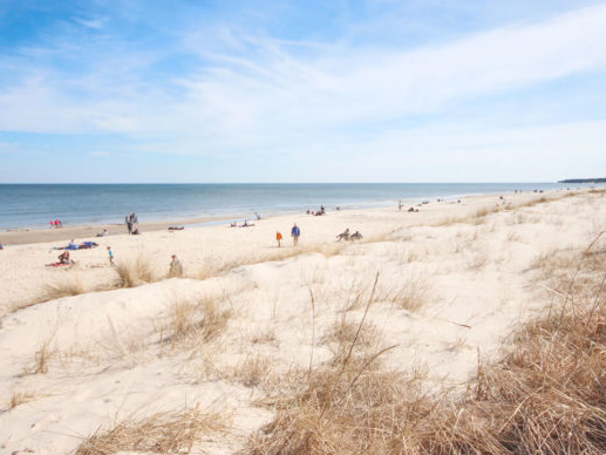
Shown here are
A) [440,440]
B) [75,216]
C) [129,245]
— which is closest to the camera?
[440,440]

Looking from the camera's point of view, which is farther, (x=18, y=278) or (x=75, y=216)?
(x=75, y=216)

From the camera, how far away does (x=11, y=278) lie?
15040mm

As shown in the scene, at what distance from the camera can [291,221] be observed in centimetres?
3471

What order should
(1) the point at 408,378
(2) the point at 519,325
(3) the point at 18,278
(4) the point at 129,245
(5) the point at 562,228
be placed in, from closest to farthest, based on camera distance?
(1) the point at 408,378
(2) the point at 519,325
(5) the point at 562,228
(3) the point at 18,278
(4) the point at 129,245

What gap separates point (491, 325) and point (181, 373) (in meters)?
3.51

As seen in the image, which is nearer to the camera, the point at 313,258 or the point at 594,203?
the point at 313,258

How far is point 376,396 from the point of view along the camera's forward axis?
2.67 meters

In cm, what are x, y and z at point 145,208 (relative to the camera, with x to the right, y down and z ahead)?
(-2249, -302, 5426)

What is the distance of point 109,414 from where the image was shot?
2.91m

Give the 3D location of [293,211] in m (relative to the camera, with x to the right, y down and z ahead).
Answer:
(-1.00, -2.20, 47.38)

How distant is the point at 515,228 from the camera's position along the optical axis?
12462mm

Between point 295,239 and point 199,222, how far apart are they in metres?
19.0

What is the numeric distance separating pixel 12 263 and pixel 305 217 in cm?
2405

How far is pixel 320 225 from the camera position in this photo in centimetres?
3028

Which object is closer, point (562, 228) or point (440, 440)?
point (440, 440)

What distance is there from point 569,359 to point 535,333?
114cm

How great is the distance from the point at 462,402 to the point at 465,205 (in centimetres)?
4653

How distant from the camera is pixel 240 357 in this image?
3.85 m

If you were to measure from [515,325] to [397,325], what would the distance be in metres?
1.33

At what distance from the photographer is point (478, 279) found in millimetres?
6495

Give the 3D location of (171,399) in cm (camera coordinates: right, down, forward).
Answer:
(-101, 133, 304)

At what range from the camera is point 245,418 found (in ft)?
8.94
